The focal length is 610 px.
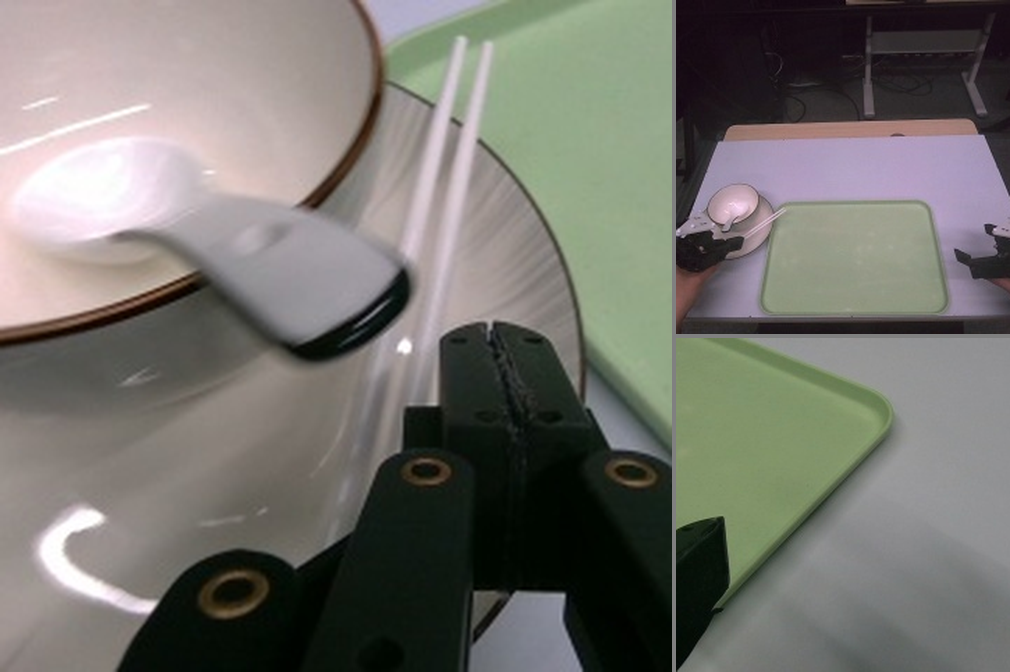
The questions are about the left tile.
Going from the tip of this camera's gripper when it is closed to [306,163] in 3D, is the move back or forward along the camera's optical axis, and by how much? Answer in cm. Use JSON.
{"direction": "forward", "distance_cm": 3.0}

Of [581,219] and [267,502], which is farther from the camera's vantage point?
[581,219]

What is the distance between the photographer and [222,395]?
0.153 metres

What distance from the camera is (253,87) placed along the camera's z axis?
0.148 m

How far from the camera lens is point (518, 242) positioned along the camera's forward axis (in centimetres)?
15.1

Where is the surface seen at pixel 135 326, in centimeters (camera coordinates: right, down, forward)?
(-2.6, -0.1, 8.8)

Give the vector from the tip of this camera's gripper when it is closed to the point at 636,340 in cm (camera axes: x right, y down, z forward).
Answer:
(5.8, -0.6, 5.3)

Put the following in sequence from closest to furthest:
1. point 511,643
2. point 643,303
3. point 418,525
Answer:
point 418,525 → point 511,643 → point 643,303

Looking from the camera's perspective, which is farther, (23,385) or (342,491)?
(342,491)

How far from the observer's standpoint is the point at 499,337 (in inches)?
3.88

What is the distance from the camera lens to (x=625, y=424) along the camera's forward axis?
0.151 meters

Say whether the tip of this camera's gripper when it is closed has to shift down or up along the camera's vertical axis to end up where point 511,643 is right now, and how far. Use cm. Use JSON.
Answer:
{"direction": "down", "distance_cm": 6.1}

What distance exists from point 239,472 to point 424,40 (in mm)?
163

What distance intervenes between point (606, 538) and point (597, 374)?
0.110 m

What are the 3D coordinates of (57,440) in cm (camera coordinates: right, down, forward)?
(-6.2, 2.4, 14.9)

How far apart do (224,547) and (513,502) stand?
0.081m

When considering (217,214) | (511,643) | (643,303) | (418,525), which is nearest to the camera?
(418,525)

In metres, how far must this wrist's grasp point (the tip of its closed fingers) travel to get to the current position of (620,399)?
0.066

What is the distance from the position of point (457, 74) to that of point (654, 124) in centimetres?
7.4

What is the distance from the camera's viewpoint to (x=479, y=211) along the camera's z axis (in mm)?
160

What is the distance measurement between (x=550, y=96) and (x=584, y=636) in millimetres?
198

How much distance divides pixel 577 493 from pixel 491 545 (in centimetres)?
1.4

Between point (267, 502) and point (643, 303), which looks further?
point (643, 303)

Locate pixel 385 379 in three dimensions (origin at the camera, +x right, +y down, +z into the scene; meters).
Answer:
(0.013, 0.011, 0.155)

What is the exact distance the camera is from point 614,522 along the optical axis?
0.058 meters

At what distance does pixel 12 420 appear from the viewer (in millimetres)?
152

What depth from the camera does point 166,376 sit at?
0.105 metres
